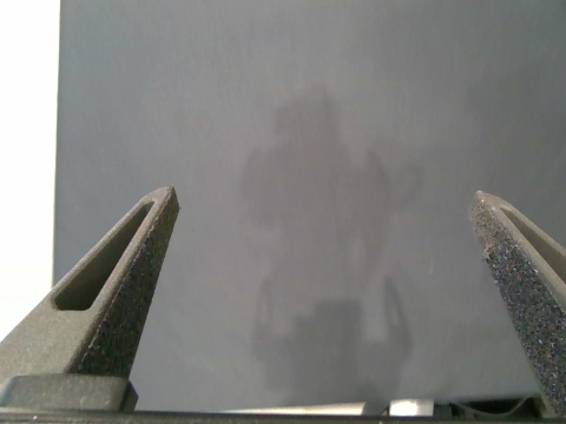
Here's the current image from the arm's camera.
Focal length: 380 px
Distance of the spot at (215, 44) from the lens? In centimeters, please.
It's 40.0 cm away.
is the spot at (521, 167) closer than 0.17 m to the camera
No
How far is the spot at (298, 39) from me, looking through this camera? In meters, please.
Looks like 0.391 m.
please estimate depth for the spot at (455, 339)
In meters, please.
Somewhere near 0.322 m.
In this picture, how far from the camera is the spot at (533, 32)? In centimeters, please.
36.4 cm from the camera.
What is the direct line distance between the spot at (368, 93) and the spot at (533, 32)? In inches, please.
I'd say 6.8 in.
